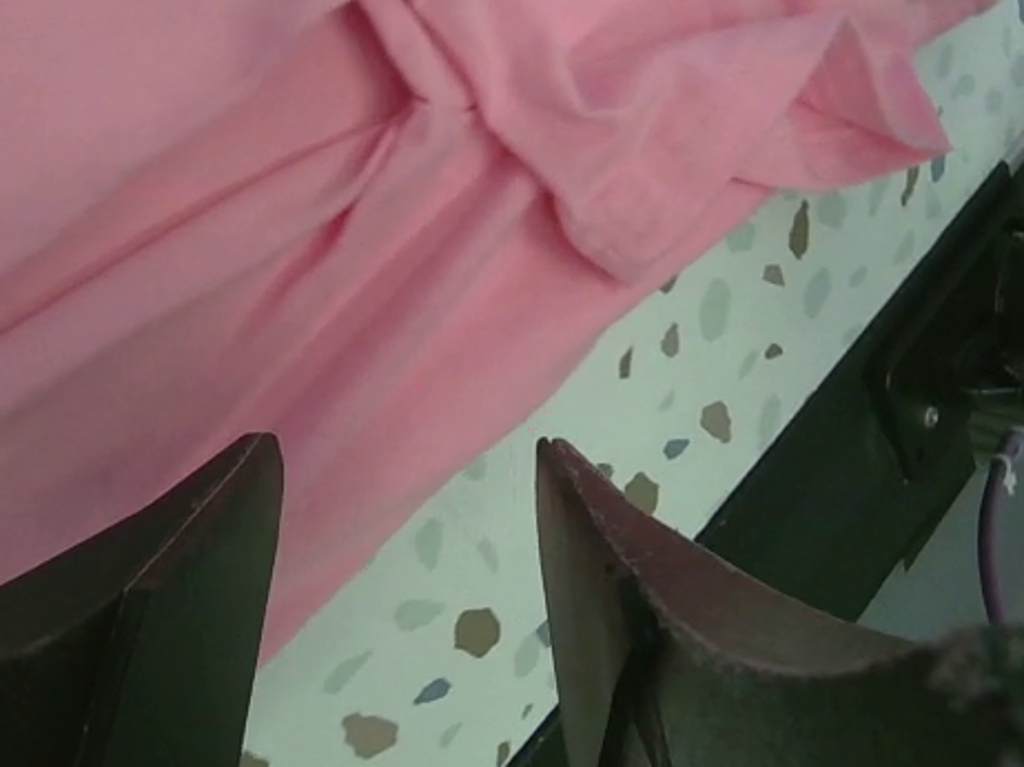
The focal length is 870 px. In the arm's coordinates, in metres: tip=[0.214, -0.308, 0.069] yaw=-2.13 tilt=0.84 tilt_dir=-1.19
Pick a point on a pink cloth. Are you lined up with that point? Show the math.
Pink cloth: pixel (180, 114)
Going straight down, the gripper lands at: (279, 379)
Gap right in the picture ≈ -0.019 m
Gap up in the picture ≈ 0.057 m
Picture right, in the arm's axes = (cos(yaw), sin(yaw)) = (cos(-2.13), sin(-2.13)) = (-0.531, -0.848)
Picture up, in the arm's axes = (-sin(yaw), cos(yaw)) = (0.848, -0.531)
Move = gap right · picture right + gap up · picture up = -0.019 · (-0.531, -0.848) + 0.057 · (0.848, -0.531) = (0.058, -0.014) m
New position = tip + move = (0.214, -0.308) + (0.058, -0.014) = (0.272, -0.322) m
Length of the move = √(0.058² + (-0.014)²) = 0.060 m
Lined up (within 0.02 m)? 0.060 ≥ 0.02, so no
